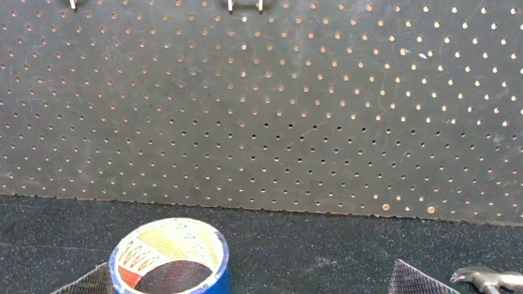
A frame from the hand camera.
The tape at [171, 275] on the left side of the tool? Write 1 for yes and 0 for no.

1

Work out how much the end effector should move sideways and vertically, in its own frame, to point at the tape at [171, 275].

left: 3.0 in / down: 5.7 in

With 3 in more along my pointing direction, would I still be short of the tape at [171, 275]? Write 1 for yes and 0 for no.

1

